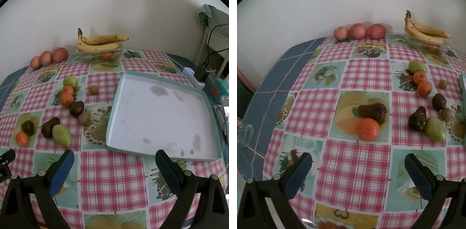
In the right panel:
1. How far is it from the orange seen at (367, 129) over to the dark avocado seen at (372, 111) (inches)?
Estimated: 1.4 in.
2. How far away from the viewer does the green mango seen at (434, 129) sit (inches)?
Somewhere near 6.3 in.
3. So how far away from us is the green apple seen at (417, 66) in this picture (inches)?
Estimated at 9.0 in.
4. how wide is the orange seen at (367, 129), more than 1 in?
Yep.
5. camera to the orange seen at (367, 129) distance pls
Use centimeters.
Approximately 18.2 cm.
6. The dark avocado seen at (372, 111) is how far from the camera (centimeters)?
Roughly 19.6 cm.
